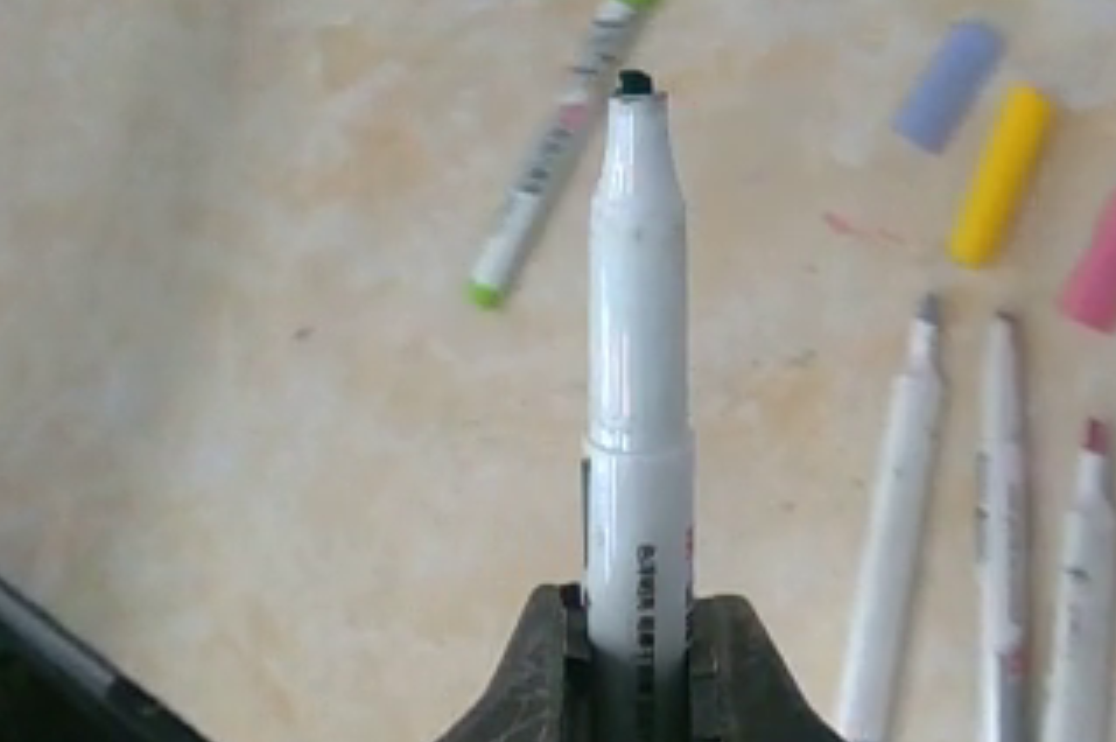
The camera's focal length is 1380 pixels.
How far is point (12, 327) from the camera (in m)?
0.598
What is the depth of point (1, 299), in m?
0.607
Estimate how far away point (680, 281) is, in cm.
11.4
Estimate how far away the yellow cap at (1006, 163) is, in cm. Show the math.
Physical span ≈ 4.1 cm
Edges: (964, 264), (1036, 93)
Span in the image = √((1036 - 964)² + (264 - 93)²) = 186 px
Distance from the camera = focal length · physical span / span in the image = 1380 · 4.1 / 186 = 30.4 cm
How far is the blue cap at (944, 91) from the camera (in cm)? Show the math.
Physical span ≈ 3.3 cm
Edges: (913, 143), (986, 23)
Span in the image = √((986 - 913)² + (143 - 23)²) = 140 px
Distance from the camera = focal length · physical span / span in the image = 1380 · 3.3 / 140 = 32.5 cm
